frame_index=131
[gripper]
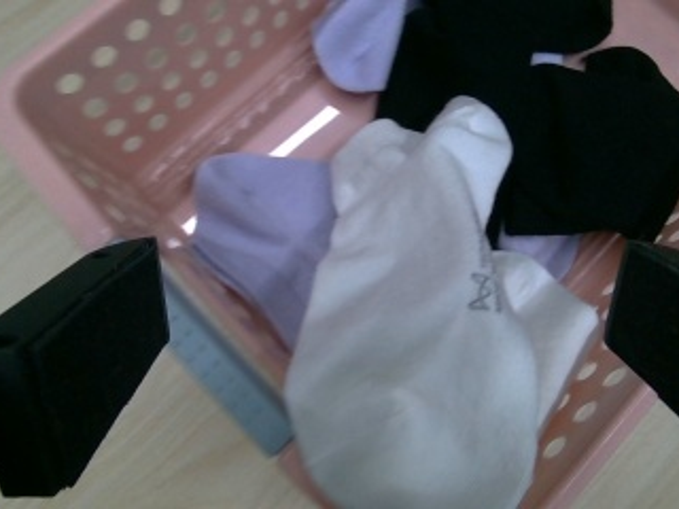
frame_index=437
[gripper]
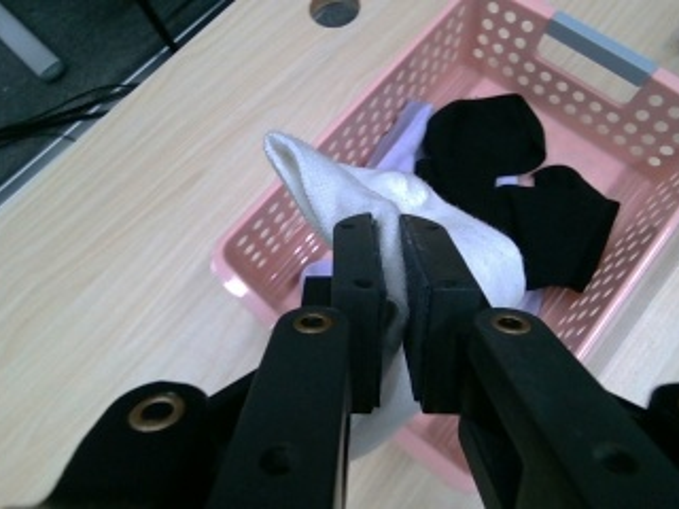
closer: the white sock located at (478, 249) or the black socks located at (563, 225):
white sock
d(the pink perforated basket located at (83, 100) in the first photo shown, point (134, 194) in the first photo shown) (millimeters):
44
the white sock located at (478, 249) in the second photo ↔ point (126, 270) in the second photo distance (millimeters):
326
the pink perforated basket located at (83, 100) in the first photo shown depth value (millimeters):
169
